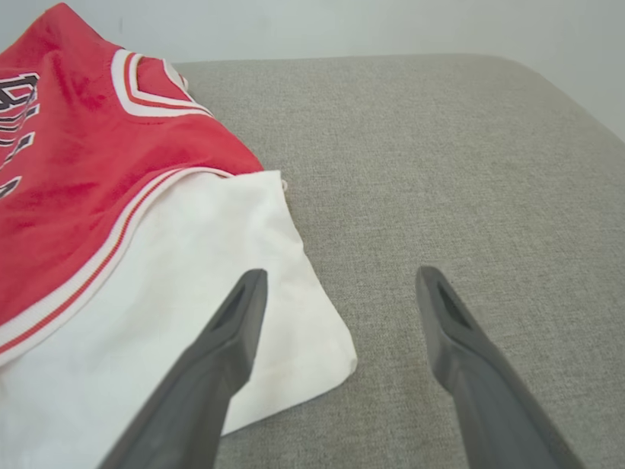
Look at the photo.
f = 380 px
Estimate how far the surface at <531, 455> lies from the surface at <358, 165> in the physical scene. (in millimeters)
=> 200 mm
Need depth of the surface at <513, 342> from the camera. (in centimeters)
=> 14.9 cm
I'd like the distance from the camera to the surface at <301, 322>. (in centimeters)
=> 15.8 cm
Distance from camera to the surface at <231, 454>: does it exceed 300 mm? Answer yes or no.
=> No
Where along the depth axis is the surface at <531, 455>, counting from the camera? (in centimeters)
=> 5.4 cm
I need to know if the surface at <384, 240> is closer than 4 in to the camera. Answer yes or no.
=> No
